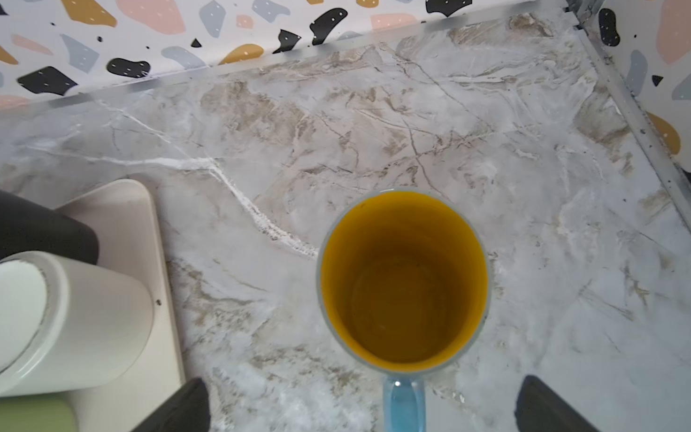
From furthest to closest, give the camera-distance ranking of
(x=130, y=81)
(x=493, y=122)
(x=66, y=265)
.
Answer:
(x=130, y=81) > (x=493, y=122) > (x=66, y=265)

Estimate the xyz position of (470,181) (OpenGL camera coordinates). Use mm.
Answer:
(117, 30, -285)

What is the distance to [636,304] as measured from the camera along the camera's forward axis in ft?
0.751

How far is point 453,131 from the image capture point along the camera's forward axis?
30.7 centimetres

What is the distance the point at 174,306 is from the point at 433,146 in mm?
270

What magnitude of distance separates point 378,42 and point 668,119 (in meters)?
0.319

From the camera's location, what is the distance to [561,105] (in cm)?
30.0

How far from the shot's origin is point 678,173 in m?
0.304

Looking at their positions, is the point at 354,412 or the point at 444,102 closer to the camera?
the point at 354,412

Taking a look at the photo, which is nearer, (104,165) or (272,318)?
(272,318)

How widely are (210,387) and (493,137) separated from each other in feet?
1.049

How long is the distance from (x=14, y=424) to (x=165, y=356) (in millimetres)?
88

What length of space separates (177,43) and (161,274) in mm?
259

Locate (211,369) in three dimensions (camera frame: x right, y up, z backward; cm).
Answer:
(-10.5, -11.3, -25.8)

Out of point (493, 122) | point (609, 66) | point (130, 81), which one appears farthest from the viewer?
point (130, 81)

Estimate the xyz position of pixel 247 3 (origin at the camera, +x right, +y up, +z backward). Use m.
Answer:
(-0.105, 0.215, -0.348)

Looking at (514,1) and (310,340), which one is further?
(514,1)

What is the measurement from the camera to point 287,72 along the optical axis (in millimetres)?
367

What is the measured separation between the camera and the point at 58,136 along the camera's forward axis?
0.375 metres

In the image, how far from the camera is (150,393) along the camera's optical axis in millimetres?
256

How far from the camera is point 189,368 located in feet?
0.855

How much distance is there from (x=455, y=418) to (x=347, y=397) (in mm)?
79

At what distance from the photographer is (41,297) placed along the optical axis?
0.205 meters
